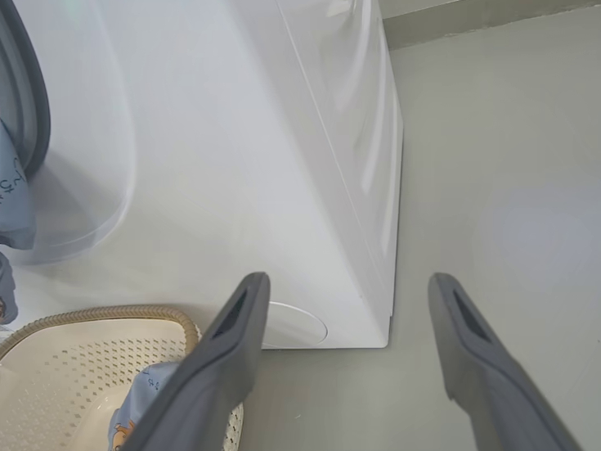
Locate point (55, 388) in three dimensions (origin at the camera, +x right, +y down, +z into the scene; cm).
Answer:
(-29.1, 19.4, 50.0)

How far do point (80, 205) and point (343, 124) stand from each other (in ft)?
0.735

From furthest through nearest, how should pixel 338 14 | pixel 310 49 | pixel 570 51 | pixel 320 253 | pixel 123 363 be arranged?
1. pixel 570 51
2. pixel 123 363
3. pixel 338 14
4. pixel 320 253
5. pixel 310 49

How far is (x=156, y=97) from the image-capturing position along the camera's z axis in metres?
0.221

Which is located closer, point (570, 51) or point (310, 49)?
point (310, 49)

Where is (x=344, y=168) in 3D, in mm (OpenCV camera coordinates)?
(36, -46, 322)

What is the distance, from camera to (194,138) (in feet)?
0.780

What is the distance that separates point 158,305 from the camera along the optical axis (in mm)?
421

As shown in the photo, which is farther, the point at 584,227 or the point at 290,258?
the point at 584,227

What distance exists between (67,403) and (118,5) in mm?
496

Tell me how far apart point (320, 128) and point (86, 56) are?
0.143 metres

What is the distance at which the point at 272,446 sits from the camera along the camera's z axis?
1.389 ft

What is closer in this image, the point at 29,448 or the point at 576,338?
the point at 576,338

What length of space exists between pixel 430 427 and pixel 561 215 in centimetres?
29.1

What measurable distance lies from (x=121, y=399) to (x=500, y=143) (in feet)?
2.045

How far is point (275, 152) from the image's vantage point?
235 millimetres

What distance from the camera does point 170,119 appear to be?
0.230 metres

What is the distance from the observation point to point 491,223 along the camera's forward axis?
48.7 centimetres

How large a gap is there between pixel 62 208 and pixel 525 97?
2.118 ft

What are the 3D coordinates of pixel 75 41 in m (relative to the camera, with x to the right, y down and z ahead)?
(-0.120, -0.099, 0.221)

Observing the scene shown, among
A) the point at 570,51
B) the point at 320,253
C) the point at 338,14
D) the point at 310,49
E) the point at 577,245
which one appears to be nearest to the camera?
the point at 310,49

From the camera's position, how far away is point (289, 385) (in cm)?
46.0

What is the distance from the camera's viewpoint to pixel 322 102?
28.4 centimetres
